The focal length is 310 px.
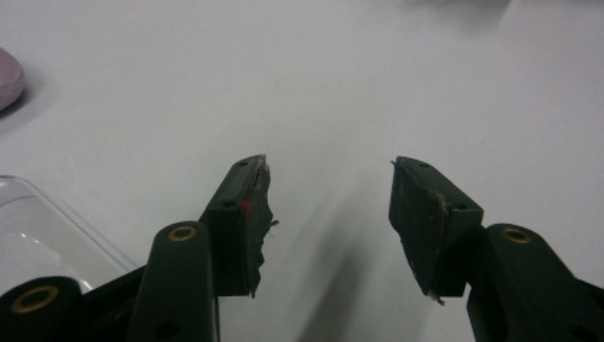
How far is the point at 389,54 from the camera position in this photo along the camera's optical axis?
7.23 inches

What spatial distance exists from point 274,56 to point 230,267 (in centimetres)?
14.2

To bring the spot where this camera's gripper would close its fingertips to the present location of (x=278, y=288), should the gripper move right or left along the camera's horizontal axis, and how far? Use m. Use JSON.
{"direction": "left", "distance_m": 0.019}

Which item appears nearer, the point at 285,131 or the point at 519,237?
the point at 519,237

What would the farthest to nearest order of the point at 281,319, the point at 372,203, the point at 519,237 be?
the point at 372,203, the point at 281,319, the point at 519,237

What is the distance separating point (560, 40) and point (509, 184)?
0.116 meters

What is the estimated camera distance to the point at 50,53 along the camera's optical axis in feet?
0.608

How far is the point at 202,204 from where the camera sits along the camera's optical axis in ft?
0.455

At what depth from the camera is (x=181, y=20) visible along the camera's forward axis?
19.9cm

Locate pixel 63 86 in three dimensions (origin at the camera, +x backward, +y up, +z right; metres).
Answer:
(-0.173, 0.048, -0.135)

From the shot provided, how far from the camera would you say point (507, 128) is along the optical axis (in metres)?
0.158

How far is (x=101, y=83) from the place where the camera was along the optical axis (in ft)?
0.569

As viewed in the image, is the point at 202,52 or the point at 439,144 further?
the point at 202,52

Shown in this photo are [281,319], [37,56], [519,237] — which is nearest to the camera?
[519,237]

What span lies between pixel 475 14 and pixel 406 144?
0.119 metres

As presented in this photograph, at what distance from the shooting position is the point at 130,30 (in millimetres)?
195

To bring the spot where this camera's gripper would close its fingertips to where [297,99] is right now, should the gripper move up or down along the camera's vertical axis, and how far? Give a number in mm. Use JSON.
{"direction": "up", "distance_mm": 47}

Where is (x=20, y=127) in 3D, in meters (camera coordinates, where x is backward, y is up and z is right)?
(-0.159, 0.023, -0.146)

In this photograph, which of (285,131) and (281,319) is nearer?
(281,319)

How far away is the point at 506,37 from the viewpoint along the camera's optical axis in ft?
0.625

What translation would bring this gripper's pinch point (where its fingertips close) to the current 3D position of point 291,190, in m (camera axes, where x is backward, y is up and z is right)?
(-0.028, -0.001, -0.015)

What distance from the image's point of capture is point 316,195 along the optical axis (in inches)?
5.53

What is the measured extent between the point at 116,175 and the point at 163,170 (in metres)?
0.022

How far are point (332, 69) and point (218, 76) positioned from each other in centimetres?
6.5

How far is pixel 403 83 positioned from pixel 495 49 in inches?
2.60

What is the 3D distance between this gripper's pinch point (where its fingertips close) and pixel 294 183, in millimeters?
33

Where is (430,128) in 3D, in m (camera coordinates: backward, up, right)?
(-0.158, 0.022, 0.066)
